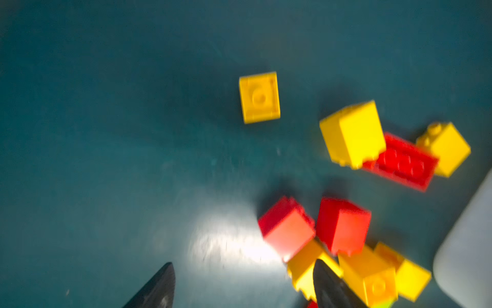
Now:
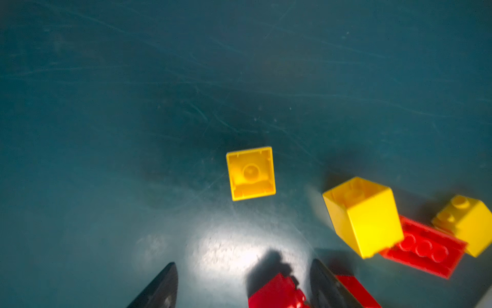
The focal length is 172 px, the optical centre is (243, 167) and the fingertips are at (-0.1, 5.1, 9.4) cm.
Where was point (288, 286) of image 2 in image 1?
[290, 203]
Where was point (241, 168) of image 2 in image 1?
[251, 94]
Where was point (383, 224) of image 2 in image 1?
[369, 135]
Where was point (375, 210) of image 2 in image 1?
[362, 122]
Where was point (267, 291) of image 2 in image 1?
[274, 210]
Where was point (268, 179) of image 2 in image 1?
[274, 104]
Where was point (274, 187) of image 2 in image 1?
[279, 110]
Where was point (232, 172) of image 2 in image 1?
[244, 97]
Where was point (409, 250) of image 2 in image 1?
[392, 165]
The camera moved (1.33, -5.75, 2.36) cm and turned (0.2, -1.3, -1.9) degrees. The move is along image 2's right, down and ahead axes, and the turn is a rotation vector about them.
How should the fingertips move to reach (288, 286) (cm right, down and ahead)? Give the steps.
In image 1: (290, 203)
Lens distortion: small
Corrected for the turn = (290, 203) rotated by (-0.2, 1.3, 1.9) degrees = (293, 205)
Parallax in y = 205 - 286 = -81 px
Pixels from centre = 205 - 167 = 38 px
Depth = (focal length * move down - pixels from centre * move ahead) / parallax = (172 * (-5.75) - 38 * 2.36) / (-81) = (-989 - 89.68) / (-81) = -1078.68 / (-81) = 13.3 cm
Right of the camera ≈ 3.5 cm
Down from the camera ≈ 8.5 cm
From the fingertips = (right, down, depth) - fingertips = (3.5, 8.5, 13.3) - (-0.1, 5.1, 9.4) = (3.6, 3.4, 3.9) cm
If I closed now, would that point be between the fingertips? no
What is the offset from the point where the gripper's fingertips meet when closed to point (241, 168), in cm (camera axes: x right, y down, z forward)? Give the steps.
In image 1: (251, 94)
Lens distortion: small, but non-square pixels can throw off triangulation
Depth ≈ 12.1 cm
Right of the camera = (x - centre x) * depth / focal length = (241 - 243) * 12.1 / 172 = -0.1 cm
Down from the camera = (y - centre y) * depth / focal length = (168 - 167) * 12.1 / 172 = 0.1 cm
From the fingertips = (right, down, depth) - fingertips = (-0.1, 0.1, 12.1) - (-0.1, 5.1, 9.4) = (0.0, -5.0, 2.7) cm
If I closed now, would that point be between the fingertips? no
